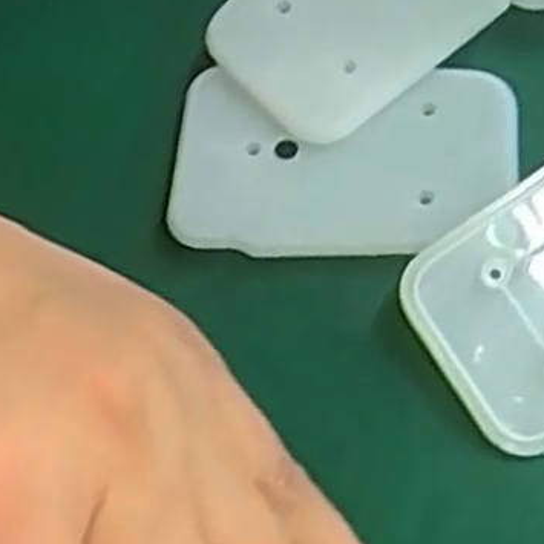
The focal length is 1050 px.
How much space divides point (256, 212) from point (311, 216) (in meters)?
0.01

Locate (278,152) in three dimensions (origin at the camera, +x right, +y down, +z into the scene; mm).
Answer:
(1, -24, 213)

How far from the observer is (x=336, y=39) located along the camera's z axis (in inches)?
8.42

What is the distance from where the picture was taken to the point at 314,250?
204 millimetres

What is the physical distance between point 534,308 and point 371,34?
0.07 m

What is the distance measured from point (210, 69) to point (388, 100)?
0.128 ft

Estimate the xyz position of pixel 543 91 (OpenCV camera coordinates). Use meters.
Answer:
(0.059, -0.039, 0.223)

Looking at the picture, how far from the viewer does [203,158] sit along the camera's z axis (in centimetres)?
21.7

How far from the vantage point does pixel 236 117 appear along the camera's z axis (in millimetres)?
218

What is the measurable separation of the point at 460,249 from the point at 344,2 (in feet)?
0.20

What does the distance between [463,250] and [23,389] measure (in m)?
0.09

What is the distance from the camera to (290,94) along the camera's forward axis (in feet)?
0.71

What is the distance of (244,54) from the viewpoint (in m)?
0.22

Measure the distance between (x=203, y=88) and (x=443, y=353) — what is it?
78 millimetres

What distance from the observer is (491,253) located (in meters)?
0.19

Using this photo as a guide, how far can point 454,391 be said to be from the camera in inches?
7.56

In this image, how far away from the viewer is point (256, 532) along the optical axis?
0.16m

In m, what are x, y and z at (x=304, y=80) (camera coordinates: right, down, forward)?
(0.007, -0.039, 0.214)
